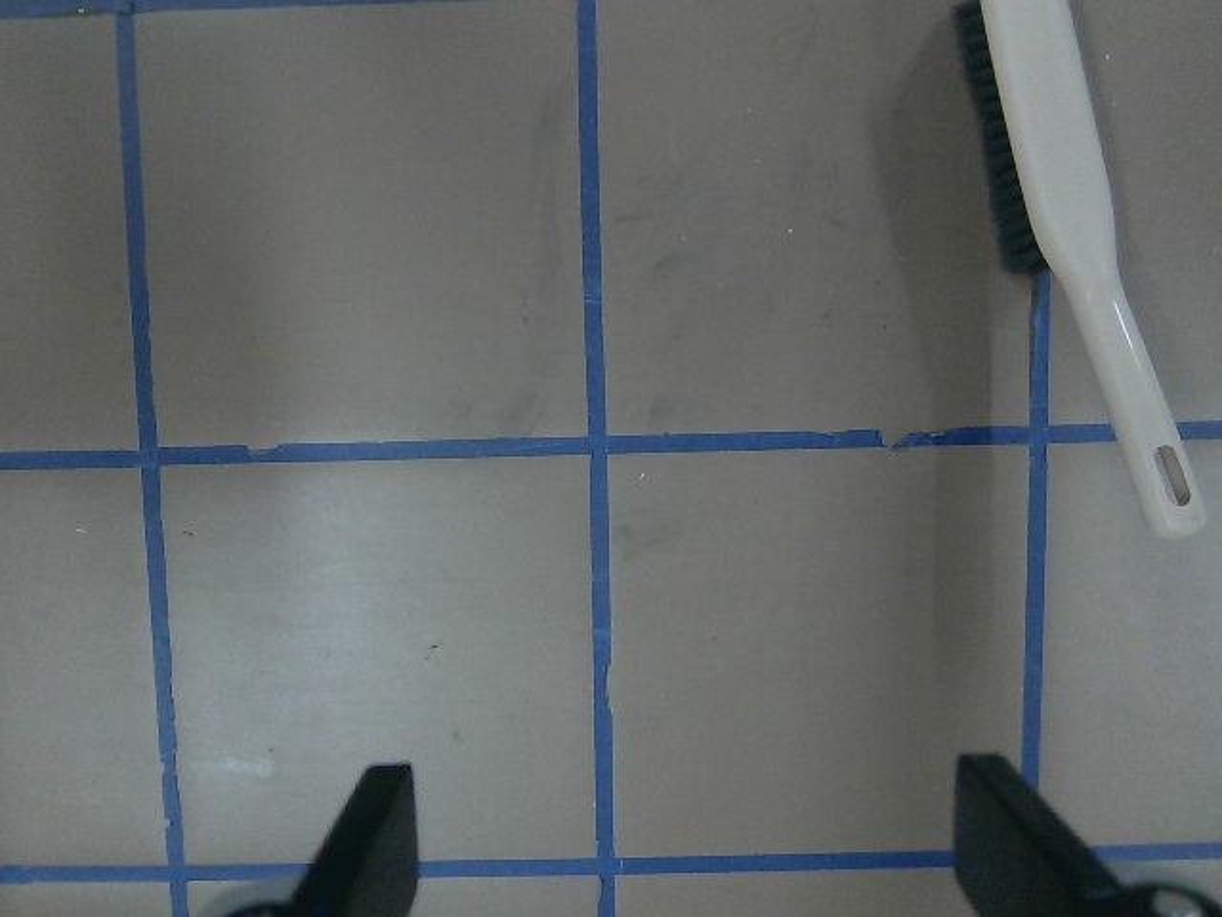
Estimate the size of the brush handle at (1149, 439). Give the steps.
Actual span ≈ 12.2 cm
Edge pixels: (1094, 283), (1183, 536)
Span in the image = √((1183 − 1094)² + (536 − 283)²) = 268 px
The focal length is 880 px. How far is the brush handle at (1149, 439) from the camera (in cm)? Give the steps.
Depth = focal length × actual span ÷ span in the image = 880 × 12.2 ÷ 268 = 40.1 cm
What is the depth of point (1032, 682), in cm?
49.2
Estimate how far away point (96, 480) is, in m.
0.482
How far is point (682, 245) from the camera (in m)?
0.470
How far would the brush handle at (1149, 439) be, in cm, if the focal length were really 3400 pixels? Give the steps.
Depth = focal length × actual span ÷ span in the image = 3400 × 12.2 ÷ 268 = 154.8 cm
